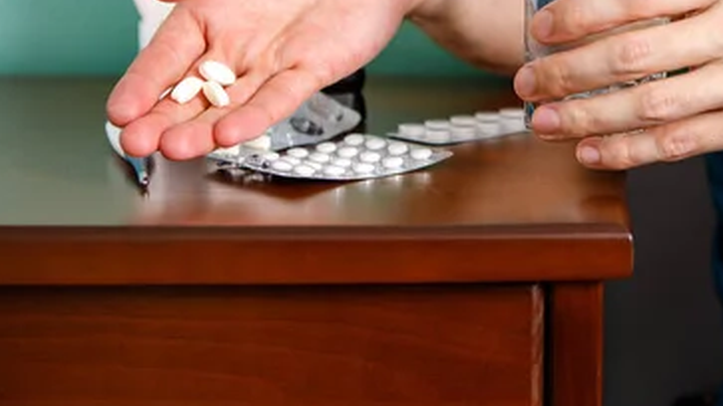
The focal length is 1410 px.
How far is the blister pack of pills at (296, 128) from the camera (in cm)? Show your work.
Endpoints: (208, 157), (350, 107)
True size ≈ 10.2 cm
Size in the image = √((350 − 208)² + (157 − 107)²) = 151 px
Distance = focal length × true size ÷ size in the image = 1410 × 10.2 ÷ 151 = 95.2 cm
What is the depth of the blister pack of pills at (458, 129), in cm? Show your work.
Endpoints: (388, 136), (524, 115)
True size ≈ 9.8 cm
Size in the image = √((524 − 388)² + (136 − 115)²) = 138 px
Distance = focal length × true size ÷ size in the image = 1410 × 9.8 ÷ 138 = 100.1 cm
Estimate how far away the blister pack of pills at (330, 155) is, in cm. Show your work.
Endpoints: (228, 169), (441, 148)
True size ≈ 13.6 cm
Size in the image = √((441 − 228)² + (169 − 148)²) = 214 px
Distance = focal length × true size ÷ size in the image = 1410 × 13.6 ÷ 214 = 89.6 cm
